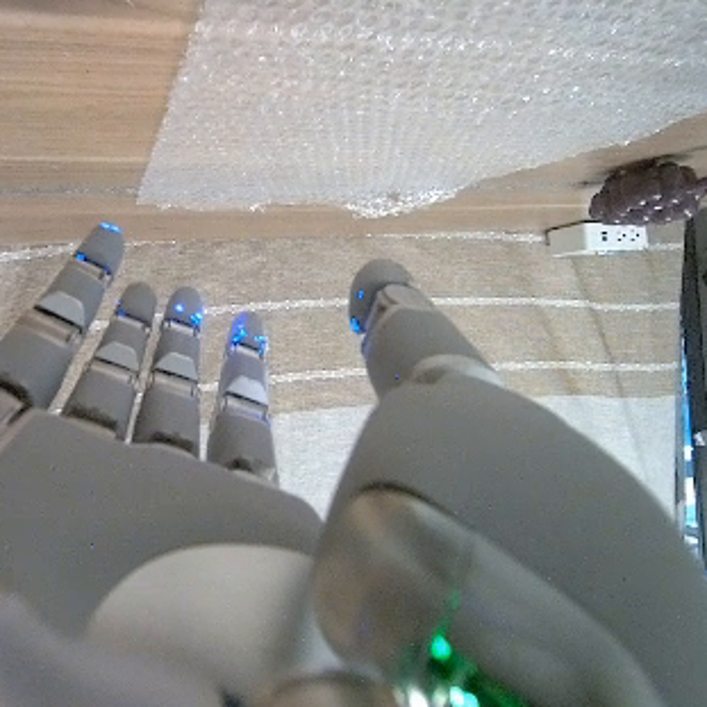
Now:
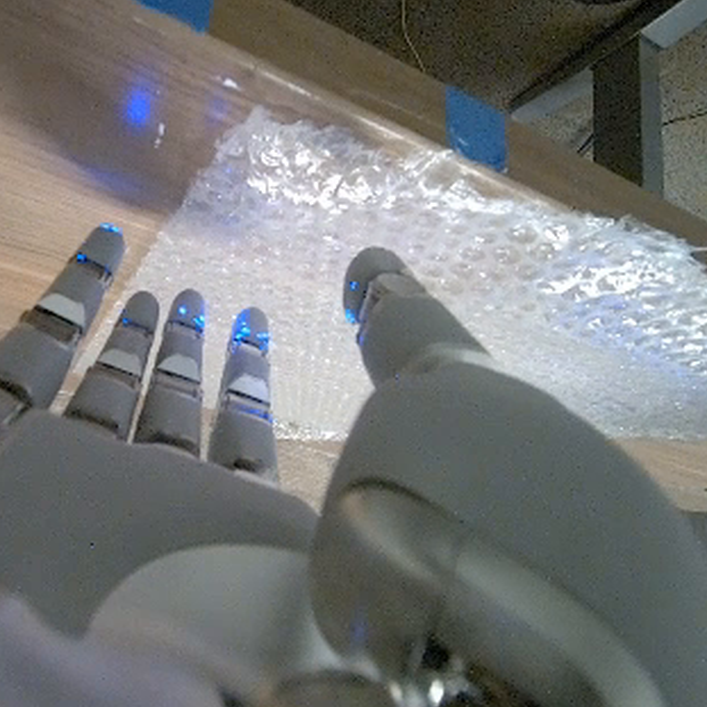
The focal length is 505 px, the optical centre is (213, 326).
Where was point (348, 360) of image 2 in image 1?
[508, 46]
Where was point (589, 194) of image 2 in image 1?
out of view
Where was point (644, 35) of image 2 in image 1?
out of view
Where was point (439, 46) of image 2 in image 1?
out of view
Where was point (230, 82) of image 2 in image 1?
out of view
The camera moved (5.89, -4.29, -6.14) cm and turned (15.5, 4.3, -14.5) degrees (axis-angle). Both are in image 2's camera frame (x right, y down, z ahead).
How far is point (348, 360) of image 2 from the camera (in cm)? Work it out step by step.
In image 1: (508, 46)
Lens distortion: small, but non-square pixels can throw off triangulation
Depth by eye ≈ 37.0 cm
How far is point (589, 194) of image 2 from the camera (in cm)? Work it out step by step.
In image 1: out of view, so can't triangulate
Depth by eye ≈ 17.9 cm
